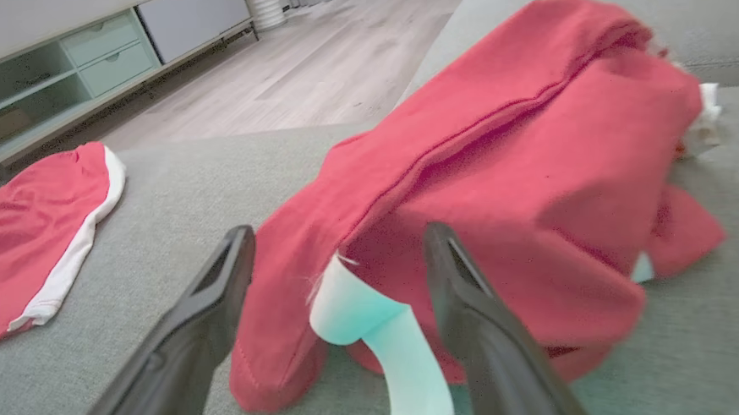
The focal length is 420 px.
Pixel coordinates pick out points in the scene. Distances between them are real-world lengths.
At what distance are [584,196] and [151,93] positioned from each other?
2.683 meters

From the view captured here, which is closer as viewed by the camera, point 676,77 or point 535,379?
point 535,379

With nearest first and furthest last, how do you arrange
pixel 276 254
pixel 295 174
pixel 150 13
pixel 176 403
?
1. pixel 176 403
2. pixel 276 254
3. pixel 295 174
4. pixel 150 13

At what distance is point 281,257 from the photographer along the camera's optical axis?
14.9 cm

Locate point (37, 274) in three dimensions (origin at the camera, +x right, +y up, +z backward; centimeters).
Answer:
(-24.8, -5.0, -28.9)

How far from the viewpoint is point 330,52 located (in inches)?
83.48

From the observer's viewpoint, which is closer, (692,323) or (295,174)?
(692,323)

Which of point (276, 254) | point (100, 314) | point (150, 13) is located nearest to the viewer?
point (276, 254)

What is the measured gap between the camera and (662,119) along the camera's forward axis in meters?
0.146

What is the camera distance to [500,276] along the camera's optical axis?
0.129m

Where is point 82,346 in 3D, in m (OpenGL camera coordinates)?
(-0.161, -0.078, -0.219)

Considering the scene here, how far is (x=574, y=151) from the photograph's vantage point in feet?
0.441

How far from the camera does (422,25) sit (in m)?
2.100

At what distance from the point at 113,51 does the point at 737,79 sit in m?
2.297

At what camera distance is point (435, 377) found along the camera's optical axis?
5.30 inches

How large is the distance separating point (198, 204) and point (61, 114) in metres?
1.986

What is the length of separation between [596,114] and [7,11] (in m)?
2.596

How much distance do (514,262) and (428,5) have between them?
8.520ft

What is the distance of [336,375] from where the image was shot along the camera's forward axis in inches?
6.66

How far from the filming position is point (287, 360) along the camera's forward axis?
0.494 ft

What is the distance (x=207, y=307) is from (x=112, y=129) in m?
2.369

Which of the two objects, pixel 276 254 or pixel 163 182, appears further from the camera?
pixel 163 182

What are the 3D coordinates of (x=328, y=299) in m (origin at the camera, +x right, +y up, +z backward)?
(-0.014, -0.031, -0.138)
